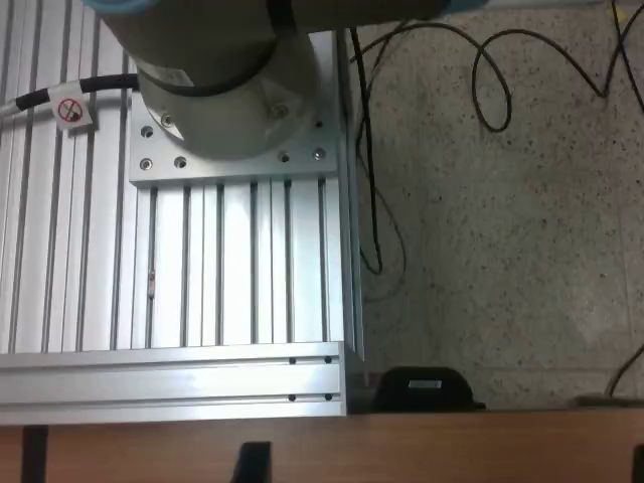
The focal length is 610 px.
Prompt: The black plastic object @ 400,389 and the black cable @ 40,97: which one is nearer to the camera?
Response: the black cable

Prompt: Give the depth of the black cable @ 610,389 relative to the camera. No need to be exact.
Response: 126 centimeters

